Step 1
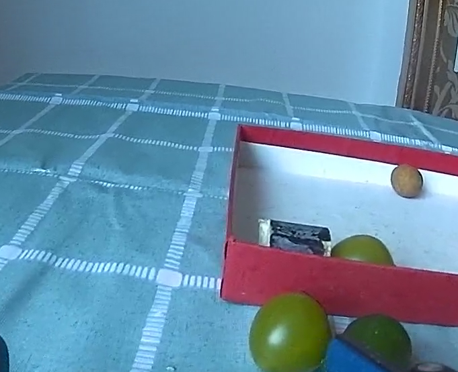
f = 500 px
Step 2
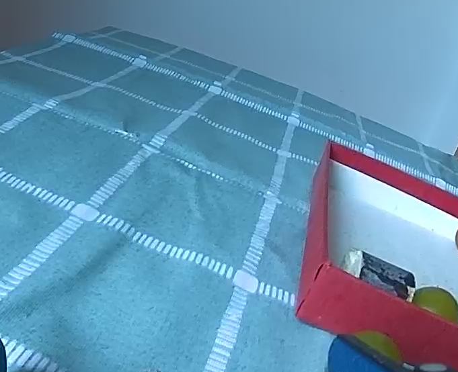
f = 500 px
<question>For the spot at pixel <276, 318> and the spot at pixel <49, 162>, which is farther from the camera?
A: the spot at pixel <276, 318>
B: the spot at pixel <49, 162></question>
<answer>B</answer>
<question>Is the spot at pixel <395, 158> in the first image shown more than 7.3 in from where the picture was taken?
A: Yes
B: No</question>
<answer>A</answer>
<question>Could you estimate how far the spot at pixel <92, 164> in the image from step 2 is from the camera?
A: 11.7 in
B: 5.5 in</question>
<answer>A</answer>
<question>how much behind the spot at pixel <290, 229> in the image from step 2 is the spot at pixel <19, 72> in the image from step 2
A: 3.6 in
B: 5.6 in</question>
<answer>A</answer>
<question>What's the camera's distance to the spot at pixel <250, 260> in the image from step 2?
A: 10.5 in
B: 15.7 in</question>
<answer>A</answer>
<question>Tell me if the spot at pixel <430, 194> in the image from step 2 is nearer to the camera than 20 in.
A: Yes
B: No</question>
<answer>A</answer>
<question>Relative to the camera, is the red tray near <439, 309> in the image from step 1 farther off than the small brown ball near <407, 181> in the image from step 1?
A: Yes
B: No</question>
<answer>B</answer>
